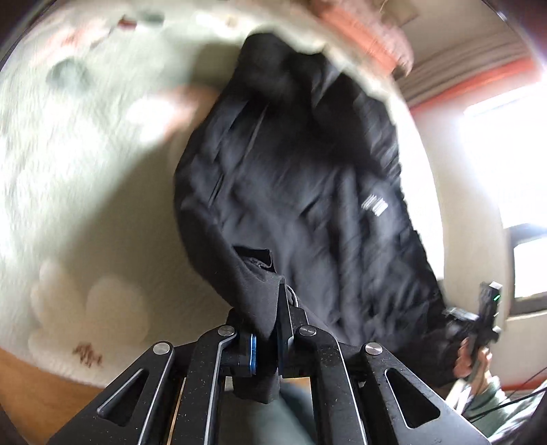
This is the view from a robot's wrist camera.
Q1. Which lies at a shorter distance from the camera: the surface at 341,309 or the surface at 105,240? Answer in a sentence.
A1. For the surface at 341,309 versus the surface at 105,240, closer to the camera is the surface at 105,240.

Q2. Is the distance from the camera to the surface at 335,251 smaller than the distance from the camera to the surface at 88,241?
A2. No.

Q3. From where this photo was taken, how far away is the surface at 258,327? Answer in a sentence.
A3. Looking through the camera, the surface at 258,327 is about 3.2 inches away.

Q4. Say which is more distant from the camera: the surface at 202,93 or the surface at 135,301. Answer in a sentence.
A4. Between the surface at 202,93 and the surface at 135,301, the greater distance from the camera belongs to the surface at 202,93.

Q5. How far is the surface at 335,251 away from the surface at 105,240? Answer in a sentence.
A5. The distance of the surface at 335,251 from the surface at 105,240 is about 11.4 inches.

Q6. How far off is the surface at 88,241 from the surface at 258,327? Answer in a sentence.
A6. Measured point to point, the surface at 258,327 and the surface at 88,241 are 7.6 inches apart.

